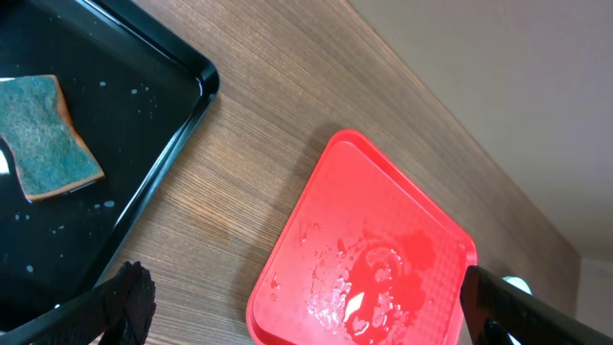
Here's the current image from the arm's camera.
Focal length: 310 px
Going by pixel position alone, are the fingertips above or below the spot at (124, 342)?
above
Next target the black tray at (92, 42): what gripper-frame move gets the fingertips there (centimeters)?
left by 20.2 cm / up by 5.5 cm / forward by 24.4 cm
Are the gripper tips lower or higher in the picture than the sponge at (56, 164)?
lower
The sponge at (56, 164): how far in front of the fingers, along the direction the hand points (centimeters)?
approximately 15.3 cm
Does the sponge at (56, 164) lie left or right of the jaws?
left
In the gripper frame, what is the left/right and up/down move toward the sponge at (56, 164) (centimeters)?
left by 20.0 cm / down by 2.9 cm
